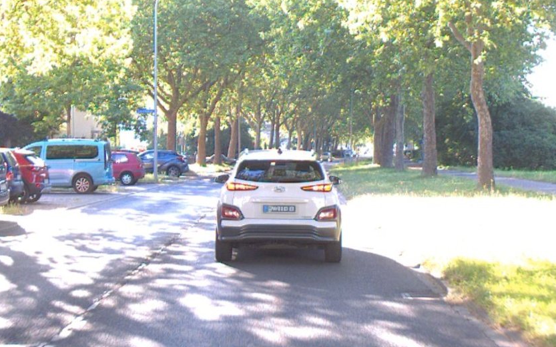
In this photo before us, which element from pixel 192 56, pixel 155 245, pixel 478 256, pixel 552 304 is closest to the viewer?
pixel 552 304

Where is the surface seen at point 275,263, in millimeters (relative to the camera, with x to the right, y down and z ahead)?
(-32, 1212, 15360)

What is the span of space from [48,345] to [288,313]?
2.62 metres

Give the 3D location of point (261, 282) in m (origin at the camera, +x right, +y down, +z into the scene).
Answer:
(-0.20, 1.24, 12.92)

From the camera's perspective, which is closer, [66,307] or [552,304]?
[552,304]

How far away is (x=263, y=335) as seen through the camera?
9.08 m

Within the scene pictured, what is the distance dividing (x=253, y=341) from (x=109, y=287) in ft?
13.5

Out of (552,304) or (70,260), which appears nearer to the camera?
(552,304)

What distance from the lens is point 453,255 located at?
14.6m

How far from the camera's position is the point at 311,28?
47493 millimetres

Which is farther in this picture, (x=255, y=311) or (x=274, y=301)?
(x=274, y=301)

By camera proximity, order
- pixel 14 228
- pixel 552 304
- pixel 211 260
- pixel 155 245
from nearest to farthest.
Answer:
1. pixel 552 304
2. pixel 211 260
3. pixel 155 245
4. pixel 14 228

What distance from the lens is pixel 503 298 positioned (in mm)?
10392

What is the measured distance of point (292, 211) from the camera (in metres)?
14.5

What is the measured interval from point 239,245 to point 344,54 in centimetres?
3636

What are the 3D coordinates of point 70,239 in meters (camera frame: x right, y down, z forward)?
(-3.70, 1.12, 19.24)

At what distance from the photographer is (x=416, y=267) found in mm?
15079

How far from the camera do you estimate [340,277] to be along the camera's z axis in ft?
44.6

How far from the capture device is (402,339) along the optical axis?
9093 mm

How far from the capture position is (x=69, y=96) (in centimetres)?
3839

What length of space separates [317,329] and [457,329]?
4.05 feet

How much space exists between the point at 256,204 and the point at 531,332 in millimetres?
6196

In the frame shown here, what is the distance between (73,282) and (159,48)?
51.1 metres
